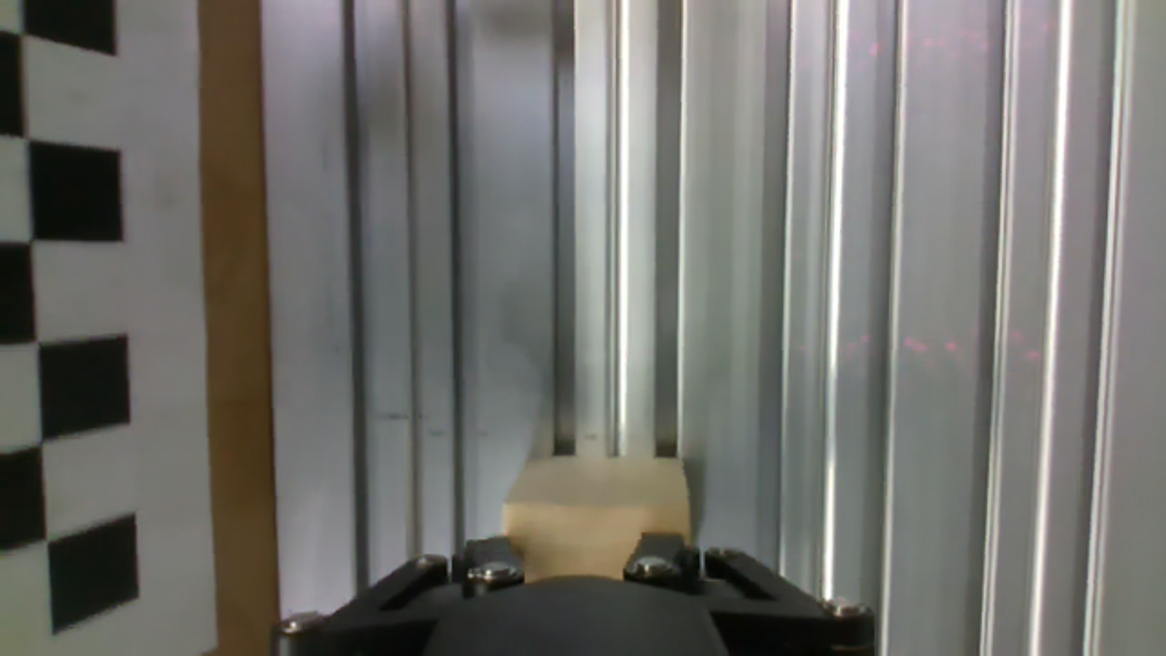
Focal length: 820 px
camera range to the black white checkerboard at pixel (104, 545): 0.26m.
